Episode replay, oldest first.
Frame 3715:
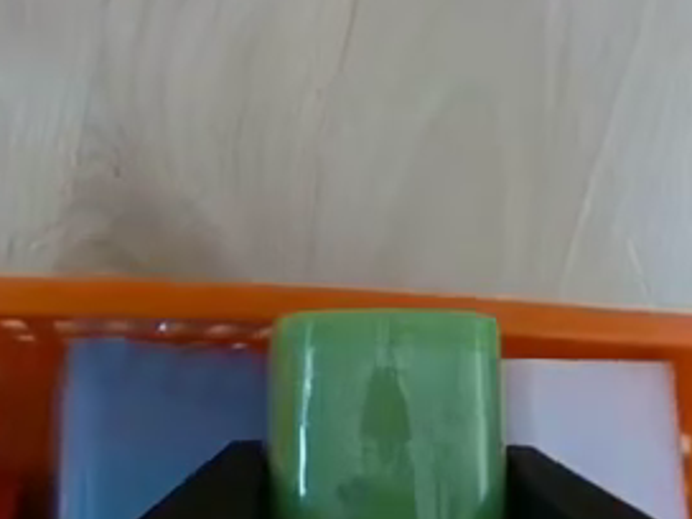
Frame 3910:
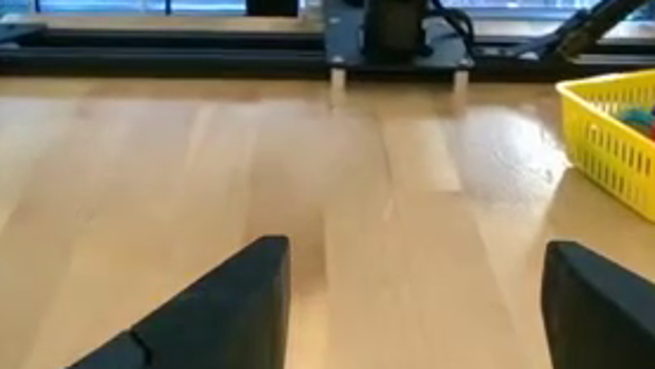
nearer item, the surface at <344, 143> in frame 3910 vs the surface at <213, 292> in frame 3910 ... the surface at <213, 292> in frame 3910
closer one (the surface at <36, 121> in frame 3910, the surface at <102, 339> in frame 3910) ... the surface at <102, 339> in frame 3910
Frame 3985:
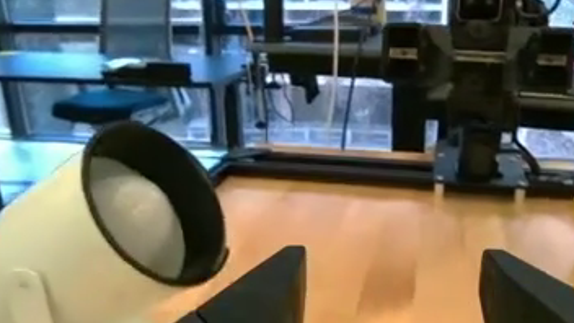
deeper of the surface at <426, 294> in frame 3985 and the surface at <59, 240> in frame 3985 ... the surface at <426, 294> in frame 3985
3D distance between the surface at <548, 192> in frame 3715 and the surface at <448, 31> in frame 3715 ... 3.9 centimeters
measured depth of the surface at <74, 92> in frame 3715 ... 15.0 centimeters
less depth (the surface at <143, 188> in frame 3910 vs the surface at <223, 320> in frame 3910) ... the surface at <223, 320> in frame 3910
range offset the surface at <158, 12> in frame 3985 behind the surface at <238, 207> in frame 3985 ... 254.0 centimeters
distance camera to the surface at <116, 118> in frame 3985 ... 285.0 centimeters
